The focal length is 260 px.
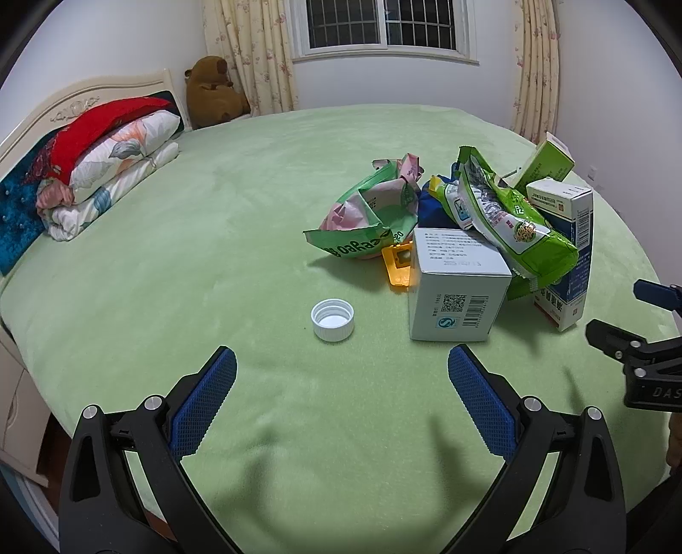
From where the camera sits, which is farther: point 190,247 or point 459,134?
point 459,134

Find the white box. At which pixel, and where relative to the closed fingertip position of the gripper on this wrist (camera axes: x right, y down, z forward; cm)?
(458, 289), offset (7.3, -2.8, 2.2)

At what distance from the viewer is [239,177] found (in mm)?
436

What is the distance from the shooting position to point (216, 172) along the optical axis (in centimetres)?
49.7

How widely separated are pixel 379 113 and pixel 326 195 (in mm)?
755

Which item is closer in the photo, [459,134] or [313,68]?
[459,134]

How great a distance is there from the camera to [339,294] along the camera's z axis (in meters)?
0.22

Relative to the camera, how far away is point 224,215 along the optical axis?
12.61 inches

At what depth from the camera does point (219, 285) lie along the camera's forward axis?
23.4 cm

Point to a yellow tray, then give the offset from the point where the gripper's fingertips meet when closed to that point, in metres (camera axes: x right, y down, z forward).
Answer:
(399, 269), offset (0.050, -0.043, 0.097)

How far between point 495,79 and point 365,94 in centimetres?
113.4

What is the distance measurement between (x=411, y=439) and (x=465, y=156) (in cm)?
20.5

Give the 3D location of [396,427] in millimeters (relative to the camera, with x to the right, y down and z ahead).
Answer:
(33, 88, 137)

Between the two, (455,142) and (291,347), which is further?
(455,142)

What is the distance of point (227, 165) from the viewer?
1.710 feet

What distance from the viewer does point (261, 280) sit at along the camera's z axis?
0.24 meters

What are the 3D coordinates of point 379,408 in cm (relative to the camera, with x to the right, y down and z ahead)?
(2.3, 8.0, 14.8)

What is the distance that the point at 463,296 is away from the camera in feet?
0.51

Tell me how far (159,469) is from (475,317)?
7.34 inches
